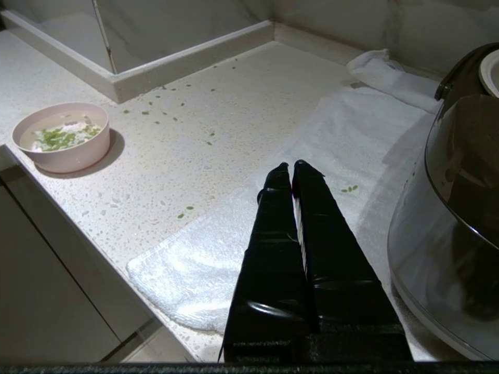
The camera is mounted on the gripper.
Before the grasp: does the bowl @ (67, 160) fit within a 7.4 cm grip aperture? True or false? False
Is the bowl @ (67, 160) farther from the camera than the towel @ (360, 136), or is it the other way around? The towel
